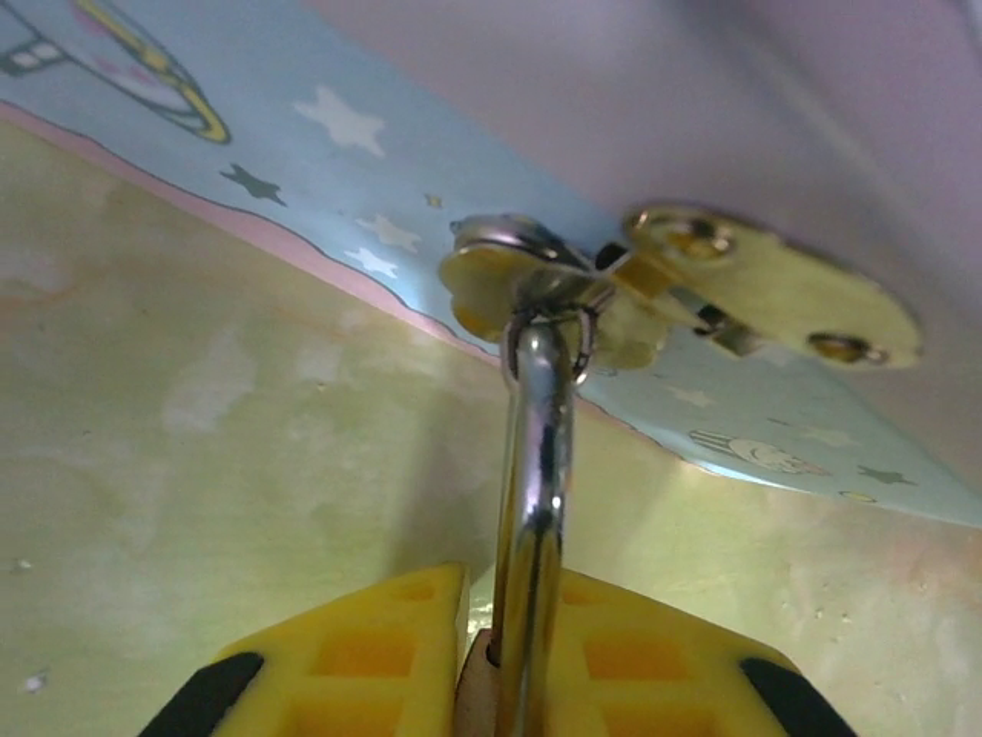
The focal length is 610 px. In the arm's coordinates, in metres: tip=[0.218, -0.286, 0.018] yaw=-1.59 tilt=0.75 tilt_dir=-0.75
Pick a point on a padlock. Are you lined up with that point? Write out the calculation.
Padlock: pixel (530, 462)
Spot straight below the gripper: (481, 548)
Error right in the image ~ -0.018 m (measured parallel to the ground, though from here the point appears right of the landing spot)
Error up in the image ~ 0.021 m
Image right, in the arm's axes = (cos(yaw), sin(yaw)) = (cos(-1.59), sin(-1.59)) = (-0.019, -1.000)
Image up, in the arm's axes = (-sin(yaw), cos(yaw)) = (1.000, -0.019)
Move = error right * image right + error up * image up = -0.018 * (-0.019, -1.000) + 0.021 * (1.000, -0.019) = (0.021, 0.018) m
New position = tip + move = (0.218, -0.286) + (0.021, 0.018) = (0.239, -0.268) m
Length of the move = sqrt(0.021**2 + 0.018**2) = 0.028 m
Lined up (within 0.02 m)? 0.028 >= 0.02, so no
